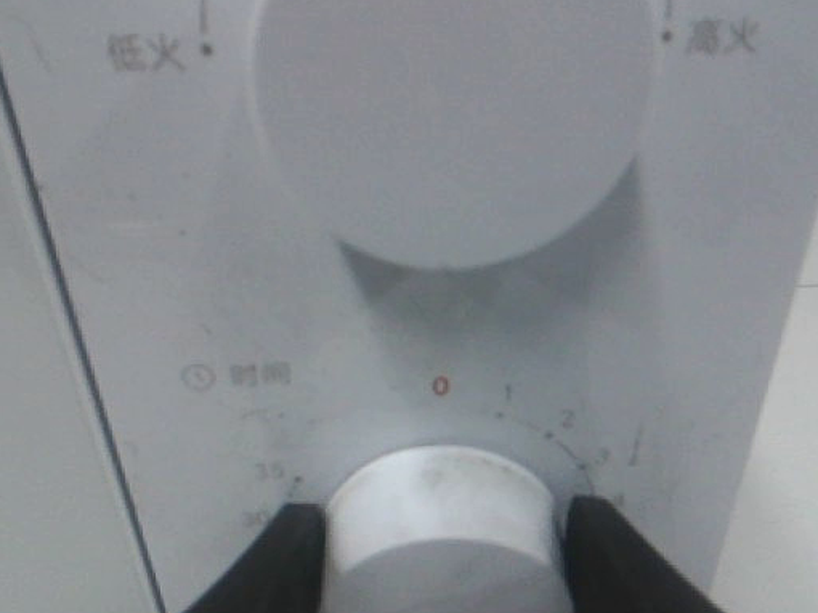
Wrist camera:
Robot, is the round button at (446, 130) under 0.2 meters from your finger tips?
Yes.
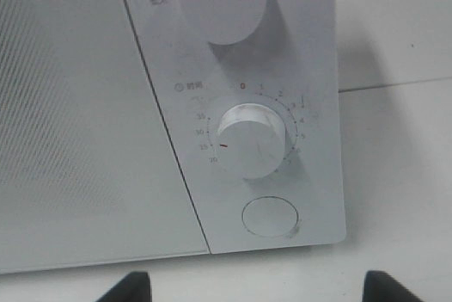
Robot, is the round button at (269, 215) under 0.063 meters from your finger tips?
No.
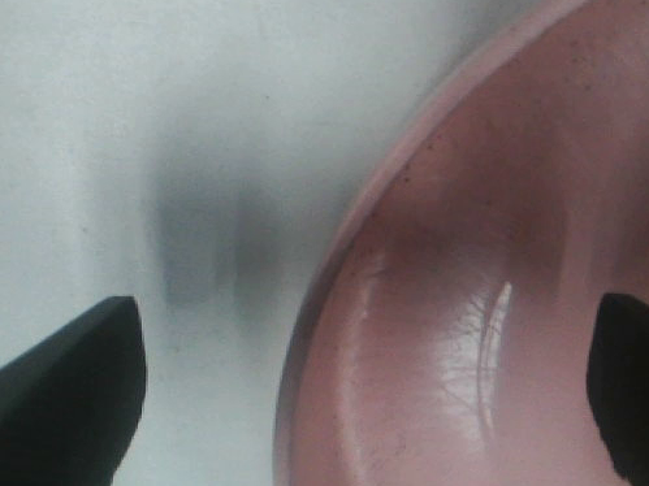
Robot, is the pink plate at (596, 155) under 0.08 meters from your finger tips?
Yes.
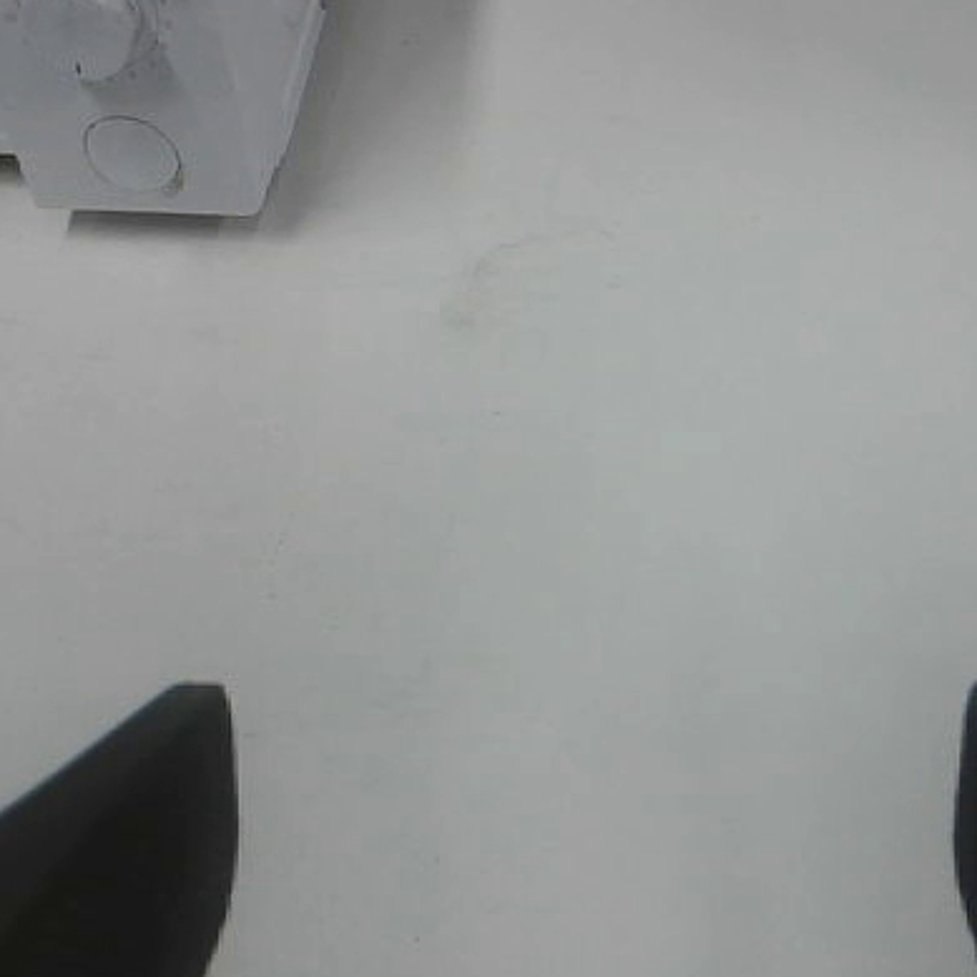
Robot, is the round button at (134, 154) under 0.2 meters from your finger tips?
No.
